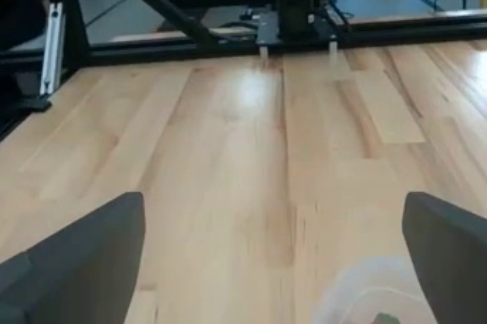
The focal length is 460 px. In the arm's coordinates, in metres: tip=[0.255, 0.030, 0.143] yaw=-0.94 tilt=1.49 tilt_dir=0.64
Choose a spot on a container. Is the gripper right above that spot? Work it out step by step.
Container: pixel (375, 289)
Going straight down, the gripper lands: below the picture
Offset right in the picture ≈ 0.045 m
Offset up in the picture ≈ 0.084 m
Picture right, in the arm's axes = (cos(yaw), sin(yaw)) = (cos(-0.94), sin(-0.94)) = (0.590, -0.808)
Picture up, in the arm's axes = (-sin(yaw), cos(yaw)) = (0.808, 0.590)
Move = offset right × picture right + offset up × picture up = 0.045 × (0.590, -0.808) + 0.084 × (0.808, 0.590) = (0.094, 0.013) m
Target = tip + move = (0.255, 0.030) + (0.094, 0.013) = (0.349, 0.043) m
Length of the move = √(0.094² + 0.013²) = 0.095 m
Lined up (within 0.02 m)? 0.095 ≥ 0.02, so no
